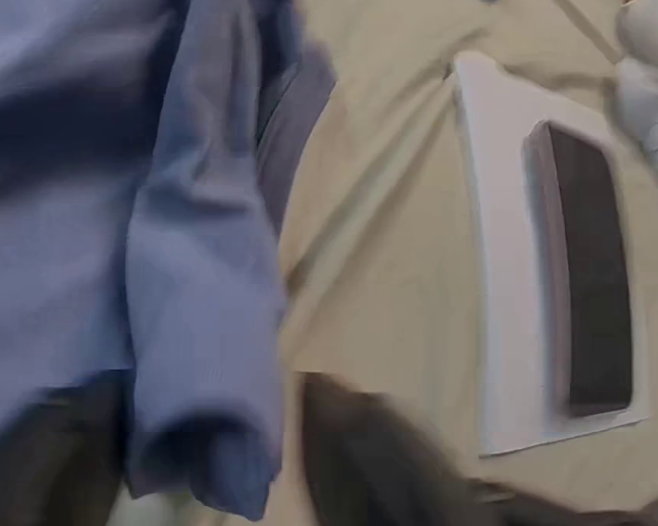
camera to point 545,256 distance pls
22.1 cm

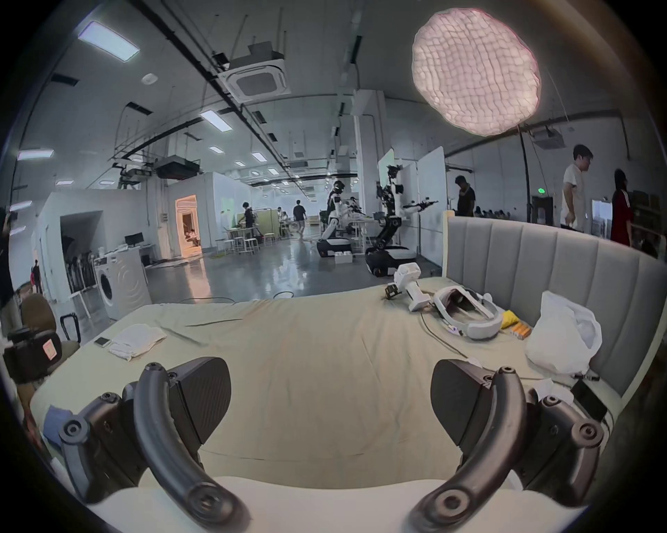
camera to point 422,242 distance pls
317.4 cm

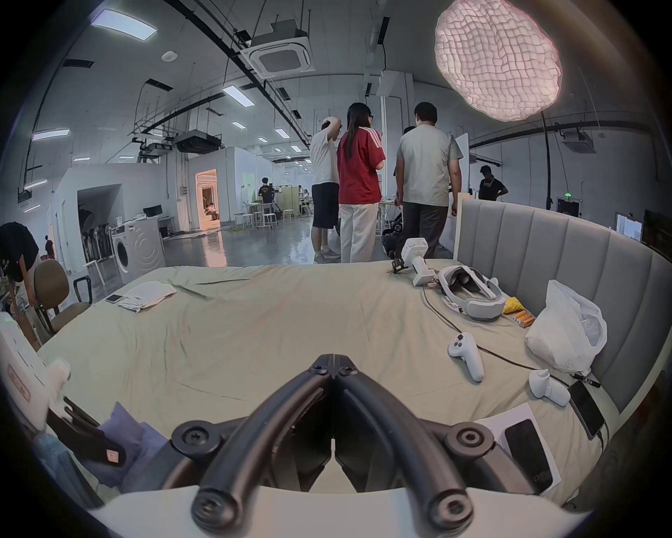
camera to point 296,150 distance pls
634.2 cm

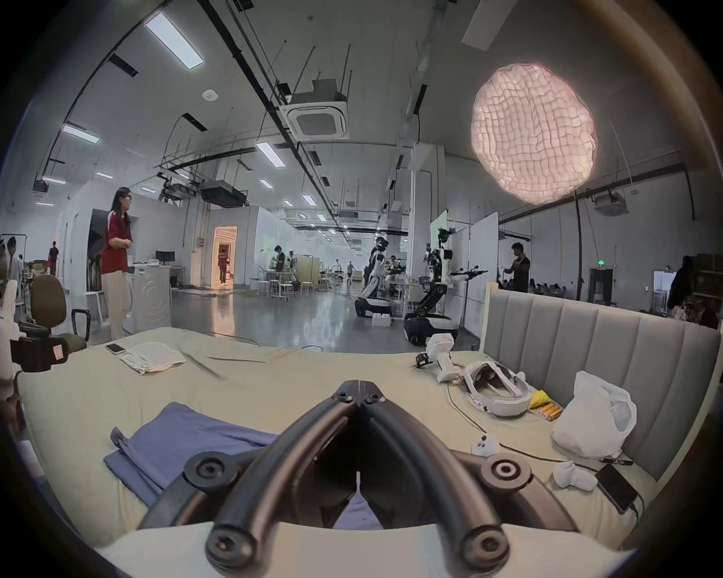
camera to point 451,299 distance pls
381.5 cm

